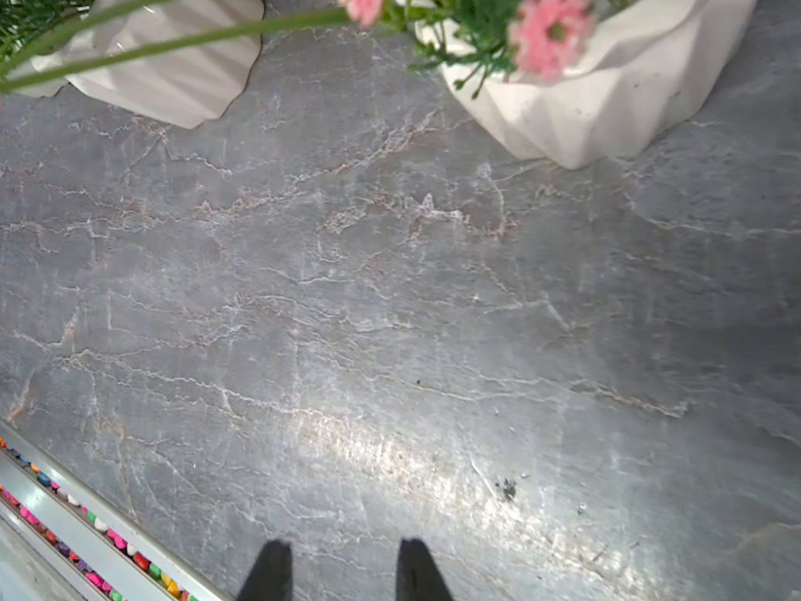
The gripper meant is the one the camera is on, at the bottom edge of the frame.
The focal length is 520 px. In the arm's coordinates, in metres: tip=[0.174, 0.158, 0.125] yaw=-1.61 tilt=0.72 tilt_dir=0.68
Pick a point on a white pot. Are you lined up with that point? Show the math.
White pot: pixel (640, 83)
Going straight down, the gripper lands at: (496, 440)
Gap right in the image ≈ 0.048 m
Gap up in the image ≈ 0.096 m
Image right, in the arm's axes = (cos(yaw), sin(yaw)) = (cos(-1.61), sin(-1.61)) = (-0.039, -0.999)
Image up, in the arm's axes = (-sin(yaw), cos(yaw)) = (0.999, -0.039)
Move = gap right × image right + gap up × image up = 0.048 × (-0.039, -0.999) + 0.096 × (0.999, -0.039) = (0.094, -0.052) m
Target = tip + move = (0.174, 0.158) + (0.094, -0.052) = (0.268, 0.106) m
Length of the move = √(0.094² + (-0.052)²) = 0.107 m
Lined up (within 0.02 m)? 0.107 ≥ 0.02, so no
